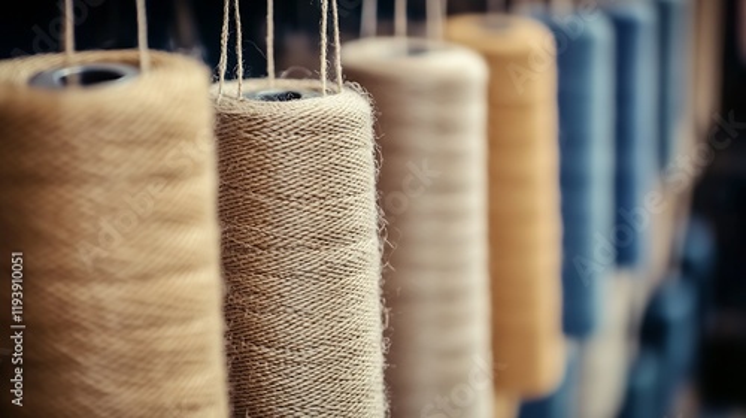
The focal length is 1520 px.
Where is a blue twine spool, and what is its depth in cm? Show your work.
Location: (584, 157)
Opposite edges: (584, 17), (584, 336)
Size in pixels = 336 − 17 = 319 px
Physical size ≈ 19.6 cm
Depth = focal length × physical size / size in pixels = 1520 × 19.6 / 319 = 93.4 cm
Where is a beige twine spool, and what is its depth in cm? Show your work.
Location: (521, 200)
Opposite edges: (512, 18), (533, 394)
Size in pixels = √((533 − 512)² + (394 − 18)²) = 377 px
Physical size ≈ 21.4 cm
Depth = focal length × physical size / size in pixels = 1520 × 21.4 / 377 = 86.3 cm
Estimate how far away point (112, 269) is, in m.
0.608
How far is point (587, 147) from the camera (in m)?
0.929
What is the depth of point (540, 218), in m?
0.875
